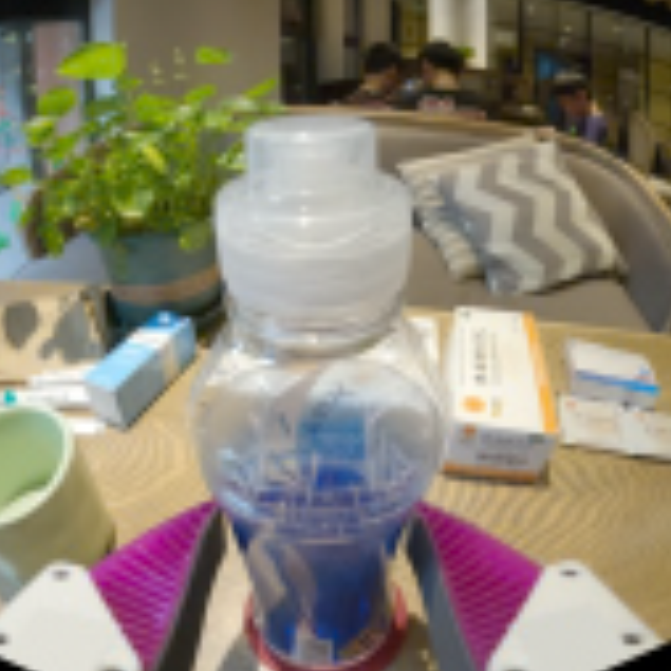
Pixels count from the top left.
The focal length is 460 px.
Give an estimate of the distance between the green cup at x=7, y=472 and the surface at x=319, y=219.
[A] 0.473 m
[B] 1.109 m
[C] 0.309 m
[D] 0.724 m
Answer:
C
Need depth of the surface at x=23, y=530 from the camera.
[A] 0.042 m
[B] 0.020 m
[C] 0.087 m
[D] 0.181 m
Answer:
D
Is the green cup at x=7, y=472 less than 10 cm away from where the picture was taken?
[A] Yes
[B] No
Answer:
B
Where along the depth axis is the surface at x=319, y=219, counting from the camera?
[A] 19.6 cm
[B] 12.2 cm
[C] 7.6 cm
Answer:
C
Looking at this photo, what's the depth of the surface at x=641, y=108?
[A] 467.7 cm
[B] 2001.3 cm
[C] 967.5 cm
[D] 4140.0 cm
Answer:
A
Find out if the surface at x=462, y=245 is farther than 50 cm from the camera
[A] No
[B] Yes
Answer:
B
